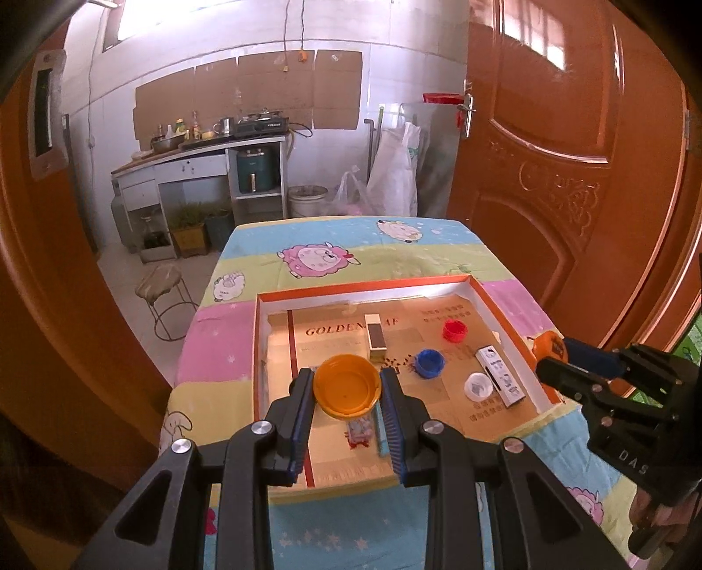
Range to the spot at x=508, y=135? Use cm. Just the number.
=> 60.4
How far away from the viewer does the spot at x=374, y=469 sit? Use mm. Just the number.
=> 199
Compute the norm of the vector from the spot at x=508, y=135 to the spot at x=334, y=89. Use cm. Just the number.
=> 147.4
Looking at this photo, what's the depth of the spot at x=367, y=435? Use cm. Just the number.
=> 20.7
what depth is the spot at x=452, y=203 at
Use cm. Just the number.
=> 101.6
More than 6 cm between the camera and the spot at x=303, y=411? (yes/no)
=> Yes.
